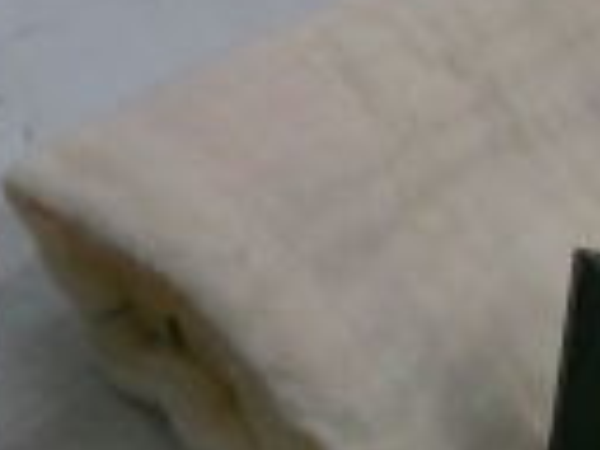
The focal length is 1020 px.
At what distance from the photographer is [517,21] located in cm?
13.6

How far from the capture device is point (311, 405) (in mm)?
86

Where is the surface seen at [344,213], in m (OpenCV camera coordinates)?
(0.004, -0.001, 0.098)

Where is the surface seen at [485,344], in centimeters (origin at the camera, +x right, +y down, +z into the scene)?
(1.7, 1.1, 9.6)

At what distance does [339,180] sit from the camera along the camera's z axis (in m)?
0.100

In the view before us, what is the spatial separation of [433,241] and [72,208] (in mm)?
35

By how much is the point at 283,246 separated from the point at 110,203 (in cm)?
1.6

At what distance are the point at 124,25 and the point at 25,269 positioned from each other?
42mm

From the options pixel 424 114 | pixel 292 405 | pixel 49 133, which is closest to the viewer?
pixel 292 405

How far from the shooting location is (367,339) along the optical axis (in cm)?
9.2

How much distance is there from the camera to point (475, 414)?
0.092 metres

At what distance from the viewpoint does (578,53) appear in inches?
5.39

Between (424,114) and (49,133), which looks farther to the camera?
(49,133)

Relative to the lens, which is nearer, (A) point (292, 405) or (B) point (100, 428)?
(A) point (292, 405)

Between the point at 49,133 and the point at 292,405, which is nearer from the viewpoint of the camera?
the point at 292,405

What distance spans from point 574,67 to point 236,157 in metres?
0.057

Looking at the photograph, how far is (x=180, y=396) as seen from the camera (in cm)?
10.2

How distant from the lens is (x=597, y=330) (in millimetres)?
87

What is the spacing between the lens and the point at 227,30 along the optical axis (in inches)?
5.74

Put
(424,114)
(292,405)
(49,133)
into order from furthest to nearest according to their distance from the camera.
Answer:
(49,133), (424,114), (292,405)

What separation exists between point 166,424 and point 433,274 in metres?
0.035

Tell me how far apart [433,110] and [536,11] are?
3.7 centimetres

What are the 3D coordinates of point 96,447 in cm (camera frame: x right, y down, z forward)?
(-2.2, 2.4, 10.8)
